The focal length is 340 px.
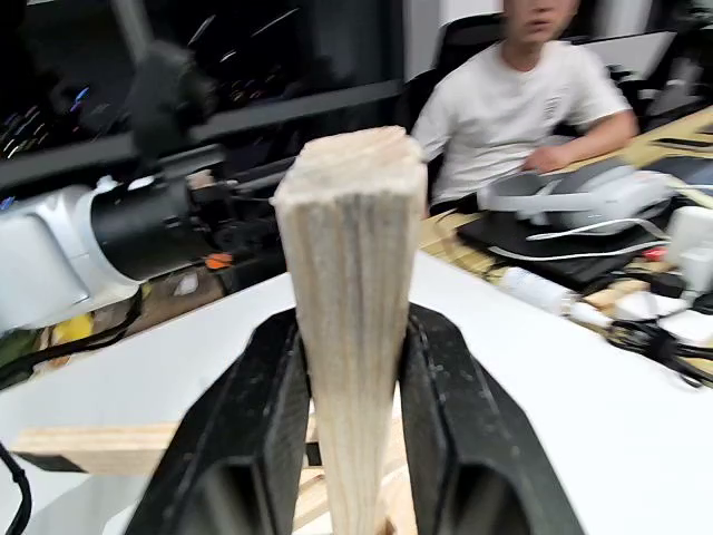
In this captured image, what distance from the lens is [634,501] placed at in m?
0.269

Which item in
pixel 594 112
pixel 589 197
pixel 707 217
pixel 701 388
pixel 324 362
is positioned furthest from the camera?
pixel 594 112

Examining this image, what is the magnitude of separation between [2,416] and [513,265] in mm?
789

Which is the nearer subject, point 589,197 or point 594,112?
point 589,197

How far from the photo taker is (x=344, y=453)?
10.1 cm

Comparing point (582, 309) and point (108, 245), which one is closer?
point (108, 245)

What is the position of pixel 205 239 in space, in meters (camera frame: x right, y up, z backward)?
(-0.082, 0.026, -0.185)

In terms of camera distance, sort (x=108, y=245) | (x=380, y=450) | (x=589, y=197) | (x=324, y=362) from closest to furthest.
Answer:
(x=324, y=362) < (x=380, y=450) < (x=108, y=245) < (x=589, y=197)

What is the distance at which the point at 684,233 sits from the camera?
0.457 metres

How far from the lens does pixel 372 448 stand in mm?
100

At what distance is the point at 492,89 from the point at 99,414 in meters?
1.233

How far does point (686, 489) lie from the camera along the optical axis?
10.57 inches

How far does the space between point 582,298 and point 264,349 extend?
1.682ft

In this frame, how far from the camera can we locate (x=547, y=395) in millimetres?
364

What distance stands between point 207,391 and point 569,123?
138.0cm

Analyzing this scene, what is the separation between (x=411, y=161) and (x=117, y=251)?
0.604ft

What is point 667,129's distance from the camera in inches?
47.01

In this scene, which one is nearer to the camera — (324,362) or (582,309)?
(324,362)

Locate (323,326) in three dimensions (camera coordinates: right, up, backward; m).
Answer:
(-0.007, -0.008, -0.073)

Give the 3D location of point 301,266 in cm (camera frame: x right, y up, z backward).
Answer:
(-1.1, 0.4, -6.7)

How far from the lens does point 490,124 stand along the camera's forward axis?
3.558 feet

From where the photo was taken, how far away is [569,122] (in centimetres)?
109.5

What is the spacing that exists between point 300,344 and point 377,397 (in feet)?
0.084
